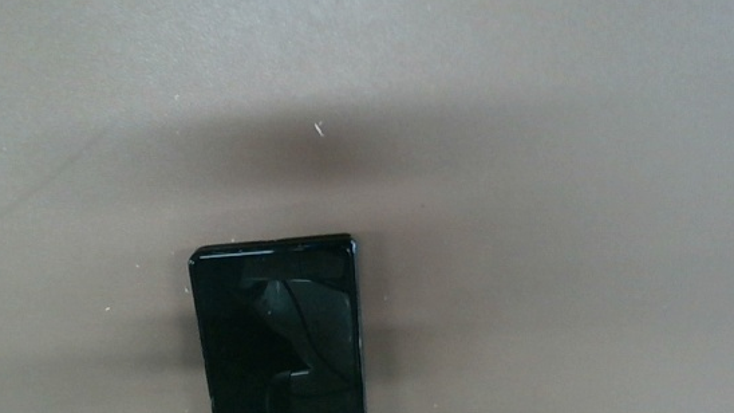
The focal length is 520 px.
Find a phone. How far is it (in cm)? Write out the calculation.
Position in the image: (277, 305)
Endpoints: (211, 396), (363, 386)
Size in the image = sqrt((363 - 211)^2 + (396 - 386)^2) = 152 px
True size: about 6.9 cm
Depth = focal length * true size / size in the image = 520 * 6.9 / 152 = 23.6 cm
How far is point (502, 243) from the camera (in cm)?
22.7
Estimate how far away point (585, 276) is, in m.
0.232
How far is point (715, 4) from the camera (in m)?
0.199
